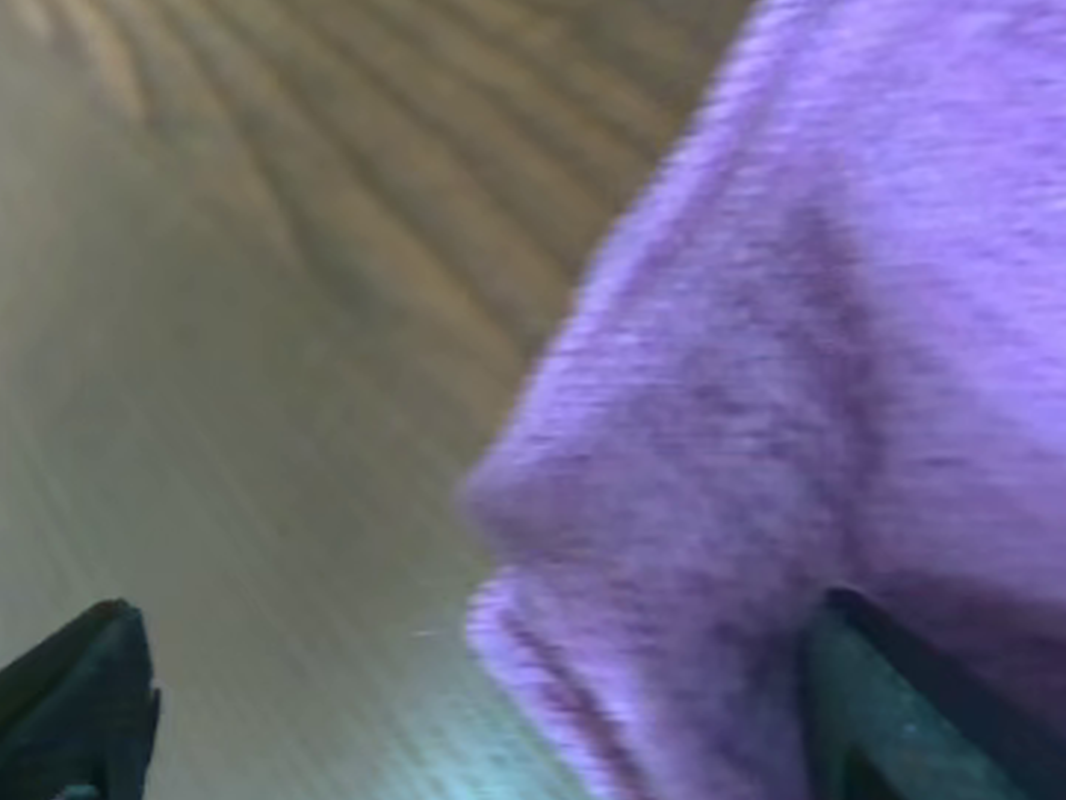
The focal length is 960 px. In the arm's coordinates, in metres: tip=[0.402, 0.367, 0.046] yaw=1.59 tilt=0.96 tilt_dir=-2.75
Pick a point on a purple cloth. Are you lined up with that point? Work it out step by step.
Purple cloth: pixel (831, 329)
Spot straight below the gripper: (625, 703)
Gap right in the image ≈ 0.039 m
Gap up in the image ≈ 0.033 m
Image right, in the arm's axes = (cos(yaw), sin(yaw)) = (cos(1.59), sin(1.59)) = (-0.019, 1.000)
Image up, in the arm's axes = (-sin(yaw), cos(yaw)) = (-1.000, -0.019)
Move = gap right * image right + gap up * image up = 0.039 * (-0.019, 1.000) + 0.033 * (-1.000, -0.019) = (-0.034, 0.038) m
Goal = tip + move = (0.402, 0.367) + (-0.034, 0.038) = (0.368, 0.405) m
Distance to move = sqrt((-0.034)^2 + 0.038^2) = 0.051 m
Lined up (within 0.02 m)? 0.051 >= 0.02, so no
